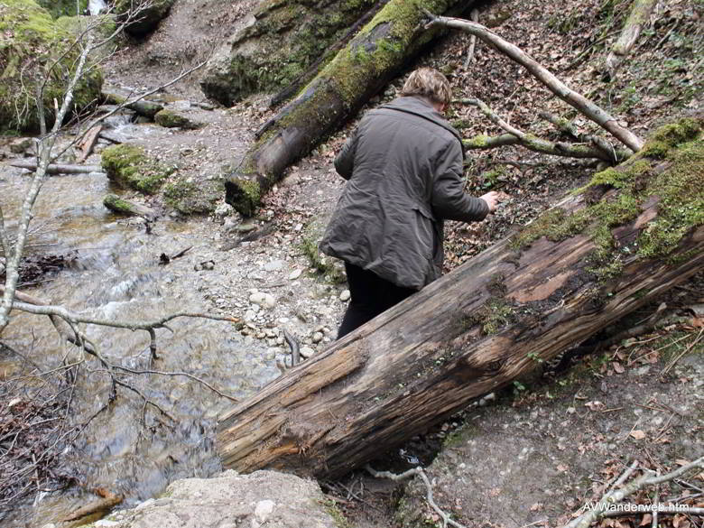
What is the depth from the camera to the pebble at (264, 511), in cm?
253.3
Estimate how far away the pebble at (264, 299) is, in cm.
571.1
